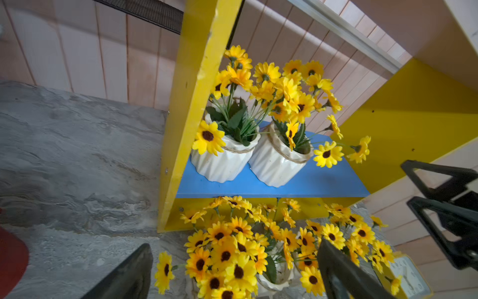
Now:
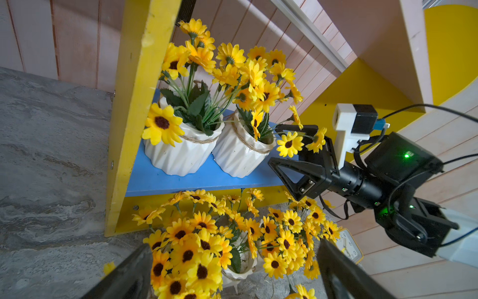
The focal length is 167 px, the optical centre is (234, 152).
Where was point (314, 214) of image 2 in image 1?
[361, 232]
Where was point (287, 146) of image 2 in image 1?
[324, 156]
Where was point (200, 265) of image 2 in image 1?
[237, 266]
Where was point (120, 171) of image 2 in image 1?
[174, 175]
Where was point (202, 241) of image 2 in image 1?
[239, 244]
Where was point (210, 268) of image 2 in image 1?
[246, 270]
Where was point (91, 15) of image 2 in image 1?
[153, 51]
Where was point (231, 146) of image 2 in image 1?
[267, 156]
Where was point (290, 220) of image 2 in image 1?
[330, 234]
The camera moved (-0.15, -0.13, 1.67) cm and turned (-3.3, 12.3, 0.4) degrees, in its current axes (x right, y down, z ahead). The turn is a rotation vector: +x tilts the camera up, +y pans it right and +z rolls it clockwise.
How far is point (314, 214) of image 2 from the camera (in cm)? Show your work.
In image 1: (361, 232)
Lens distortion: small, but non-square pixels can throw off triangulation
Estimated depth ≈ 35.2 cm
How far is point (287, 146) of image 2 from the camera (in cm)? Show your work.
In image 1: (324, 156)
Lens distortion: small
Corrected for the turn = (324, 156) rotated by (3.3, -12.3, -0.4) degrees = (282, 146)
Parallax in x = 282 - 287 = -5 px, too small to triangulate
Estimated depth ≈ 24.2 cm
